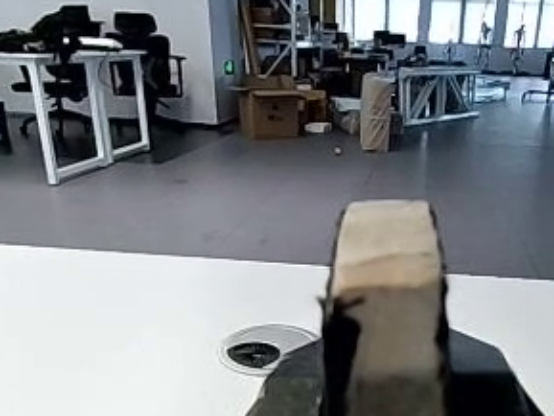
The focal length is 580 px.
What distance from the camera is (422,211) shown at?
0.091 metres

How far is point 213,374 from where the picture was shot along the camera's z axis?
338mm

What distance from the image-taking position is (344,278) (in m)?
0.074

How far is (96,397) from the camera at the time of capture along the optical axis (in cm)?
32.9

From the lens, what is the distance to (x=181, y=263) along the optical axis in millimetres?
484

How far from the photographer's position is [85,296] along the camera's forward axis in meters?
0.440

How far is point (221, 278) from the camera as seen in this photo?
0.455 metres
